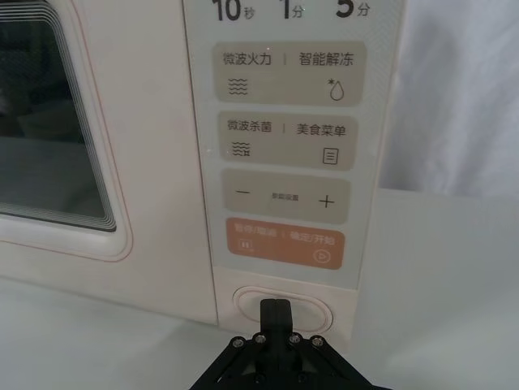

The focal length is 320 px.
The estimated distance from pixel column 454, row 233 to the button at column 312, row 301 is 22 centimeters.
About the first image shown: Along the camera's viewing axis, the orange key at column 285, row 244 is 16 centimeters out.
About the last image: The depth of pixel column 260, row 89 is 13 centimeters.
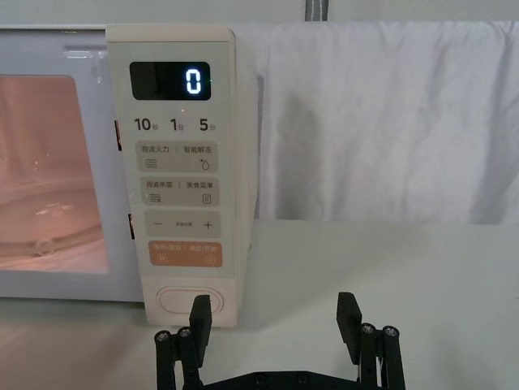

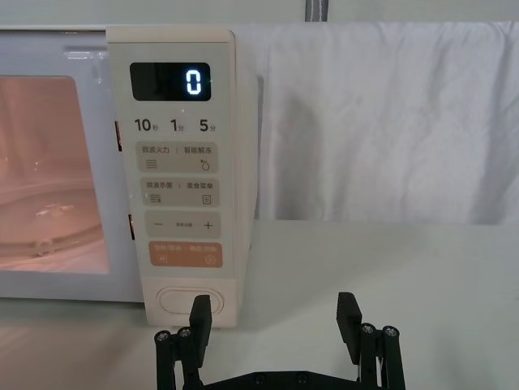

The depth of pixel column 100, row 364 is 26 centimeters.
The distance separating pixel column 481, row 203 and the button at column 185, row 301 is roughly 57 centimeters.
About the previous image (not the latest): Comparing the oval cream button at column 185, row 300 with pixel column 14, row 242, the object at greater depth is pixel column 14, row 242.
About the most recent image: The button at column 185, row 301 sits 27 centimeters from the camera.
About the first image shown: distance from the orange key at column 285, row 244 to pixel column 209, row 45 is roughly 10 centimeters
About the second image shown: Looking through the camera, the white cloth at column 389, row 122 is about 54 centimeters away.
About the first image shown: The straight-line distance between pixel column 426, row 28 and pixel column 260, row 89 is 36 centimeters.
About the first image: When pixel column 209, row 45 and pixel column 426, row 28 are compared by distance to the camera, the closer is pixel column 209, row 45.
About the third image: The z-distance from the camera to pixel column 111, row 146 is 23 centimeters.
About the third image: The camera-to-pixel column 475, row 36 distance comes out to 48 centimeters.
